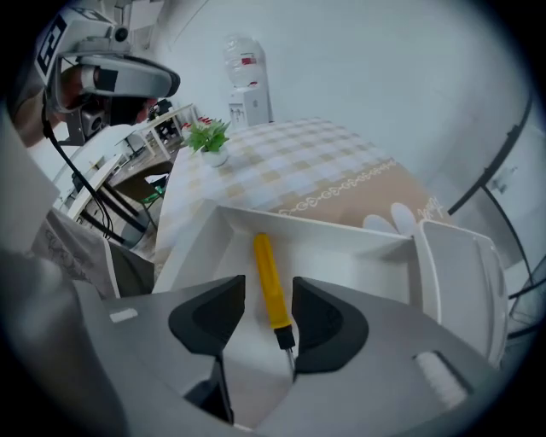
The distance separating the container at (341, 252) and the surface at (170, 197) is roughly 32.7 centimeters.
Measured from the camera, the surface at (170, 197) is 23.5 centimeters away.
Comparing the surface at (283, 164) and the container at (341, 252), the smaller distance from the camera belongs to the container at (341, 252).
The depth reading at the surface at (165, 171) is 80.9 centimeters.
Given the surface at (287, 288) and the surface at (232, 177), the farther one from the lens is the surface at (232, 177).
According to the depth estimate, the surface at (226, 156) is 27.4 centimeters from the camera.
